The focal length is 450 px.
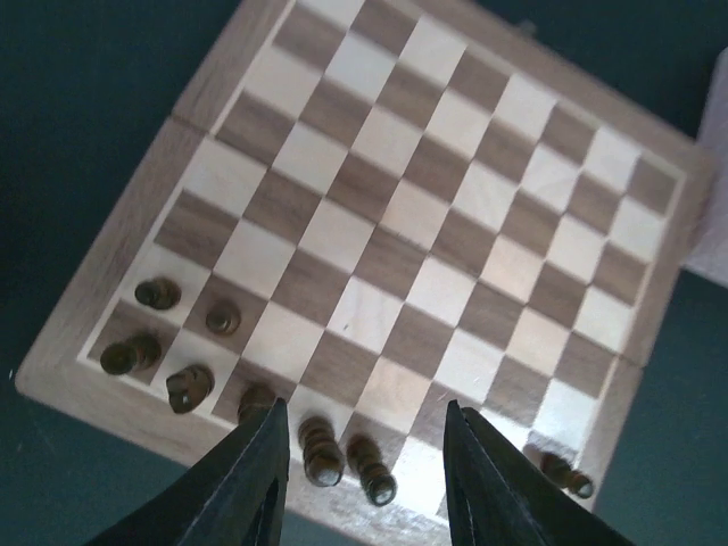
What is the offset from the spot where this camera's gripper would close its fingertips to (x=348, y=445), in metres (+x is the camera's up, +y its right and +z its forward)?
(-0.050, -0.009, 0.123)

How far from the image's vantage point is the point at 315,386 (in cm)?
21.8

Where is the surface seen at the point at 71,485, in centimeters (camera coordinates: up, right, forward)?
(-10.2, -14.4, 21.6)

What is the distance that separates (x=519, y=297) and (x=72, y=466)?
24.3 centimetres

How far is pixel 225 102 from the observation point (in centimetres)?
22.2

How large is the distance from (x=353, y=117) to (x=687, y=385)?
0.268m

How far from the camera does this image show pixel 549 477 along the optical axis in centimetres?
22.8

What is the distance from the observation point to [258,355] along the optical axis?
214 mm

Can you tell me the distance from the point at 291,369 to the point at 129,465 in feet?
0.317

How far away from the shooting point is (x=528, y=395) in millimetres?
237

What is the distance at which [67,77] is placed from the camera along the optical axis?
0.233m

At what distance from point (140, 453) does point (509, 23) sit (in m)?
0.331

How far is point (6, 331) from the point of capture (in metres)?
0.217

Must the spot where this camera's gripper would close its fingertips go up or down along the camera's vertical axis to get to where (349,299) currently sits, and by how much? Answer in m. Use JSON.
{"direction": "up", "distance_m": 0.021}

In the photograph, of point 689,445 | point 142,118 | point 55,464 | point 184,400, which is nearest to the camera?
point 184,400

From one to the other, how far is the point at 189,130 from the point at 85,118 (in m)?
0.064

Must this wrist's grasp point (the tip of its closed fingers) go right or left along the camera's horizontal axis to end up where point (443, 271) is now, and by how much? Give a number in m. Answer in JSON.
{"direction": "right", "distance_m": 0.040}

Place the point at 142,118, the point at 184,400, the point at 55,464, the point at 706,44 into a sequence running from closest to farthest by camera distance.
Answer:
the point at 184,400 < the point at 55,464 < the point at 142,118 < the point at 706,44

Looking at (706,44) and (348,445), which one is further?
(706,44)

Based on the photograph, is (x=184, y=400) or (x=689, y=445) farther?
(x=689, y=445)

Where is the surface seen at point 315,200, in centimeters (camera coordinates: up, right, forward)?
(3.8, -2.5, 22.5)

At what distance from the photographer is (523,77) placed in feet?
0.838

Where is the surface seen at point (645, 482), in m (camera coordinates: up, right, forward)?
(-0.128, 0.173, 0.272)

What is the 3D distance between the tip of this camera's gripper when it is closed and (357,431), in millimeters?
132

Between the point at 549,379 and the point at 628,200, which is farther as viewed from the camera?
the point at 628,200

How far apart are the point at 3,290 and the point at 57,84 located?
110 mm

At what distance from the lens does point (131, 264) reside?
0.207 m
